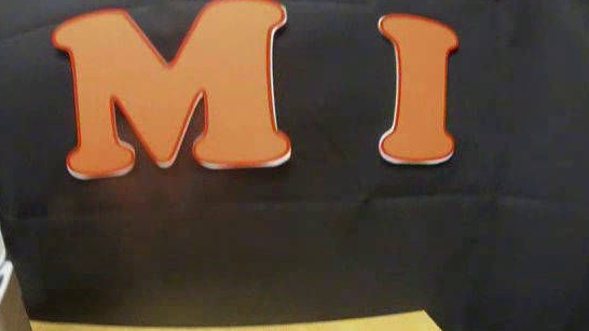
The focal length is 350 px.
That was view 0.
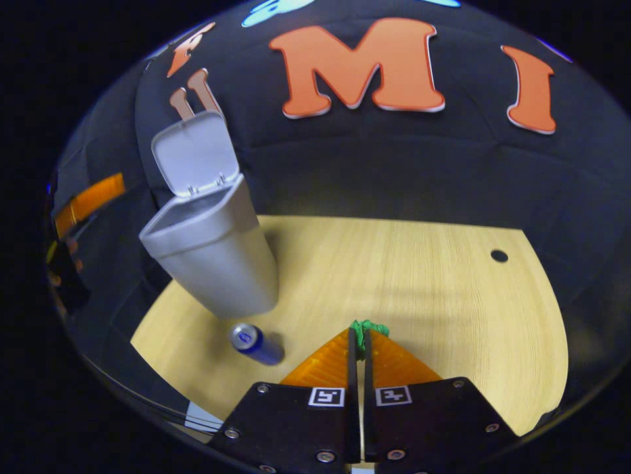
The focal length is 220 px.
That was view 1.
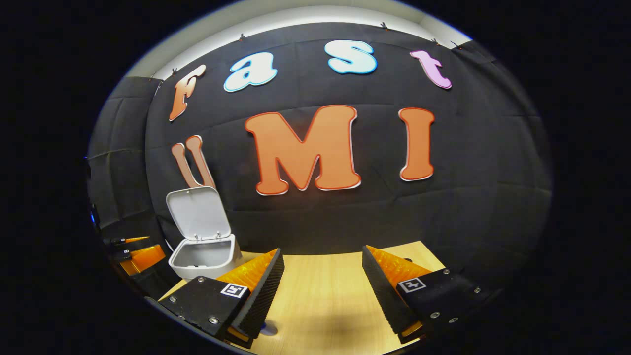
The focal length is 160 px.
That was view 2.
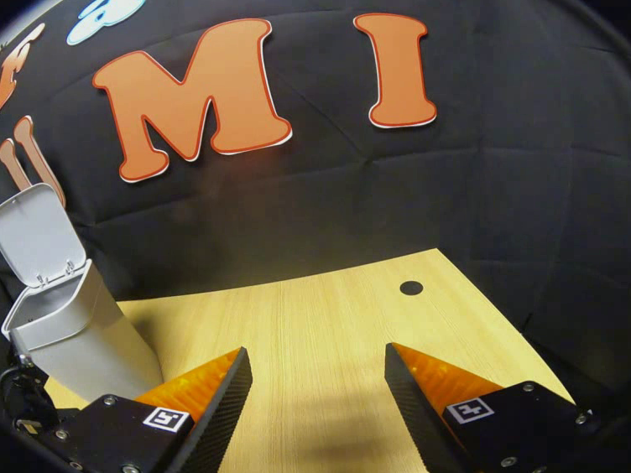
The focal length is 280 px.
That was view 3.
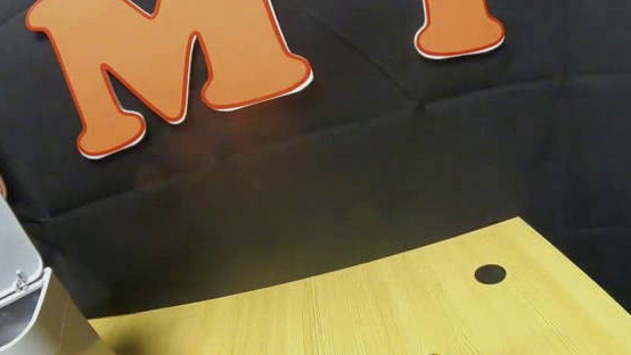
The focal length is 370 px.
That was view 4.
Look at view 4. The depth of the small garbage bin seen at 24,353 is 0.24 m.
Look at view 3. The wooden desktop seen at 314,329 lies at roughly 0.52 m from the camera.
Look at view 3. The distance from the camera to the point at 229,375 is 0.11 m.
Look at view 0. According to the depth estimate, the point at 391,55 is 0.59 m from the camera.
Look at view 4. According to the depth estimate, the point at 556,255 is 0.53 m from the camera.
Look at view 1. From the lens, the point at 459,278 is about 0.31 m away.
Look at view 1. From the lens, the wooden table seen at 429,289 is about 0.31 m away.
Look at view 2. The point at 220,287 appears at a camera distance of 0.06 m.
